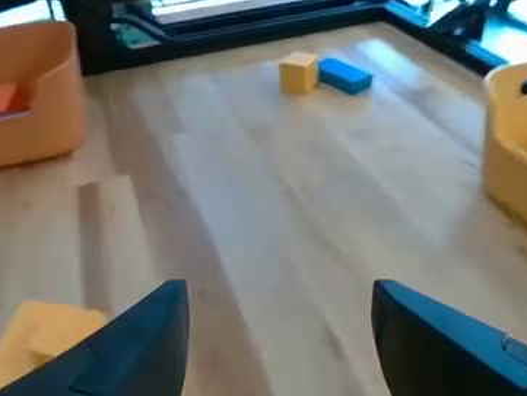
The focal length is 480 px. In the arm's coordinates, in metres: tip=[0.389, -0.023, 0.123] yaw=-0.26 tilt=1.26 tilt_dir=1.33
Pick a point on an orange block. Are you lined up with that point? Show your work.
Orange block: pixel (40, 339)
Where the gripper would land if lowered vertically: below the picture
Gap right in the picture: about -0.118 m
Gap up in the picture: about 0.072 m
Picture right, in the arm's axes = (cos(yaw), sin(yaw)) = (cos(-0.26), sin(-0.26)) = (0.966, -0.257)
Picture up, in the arm's axes = (-sin(yaw), cos(yaw)) = (0.257, 0.966)
Move = gap right * picture right + gap up * picture up = -0.118 * (0.966, -0.257) + 0.072 * (0.257, 0.966) = (-0.095, 0.100) m
Goal = tip + move = (0.389, -0.023) + (-0.095, 0.100) = (0.294, 0.077) m
Length of the move = sqrt((-0.095)^2 + 0.100^2) = 0.138 m
Lined up (within 0.02 m)? 0.138 >= 0.02, so no
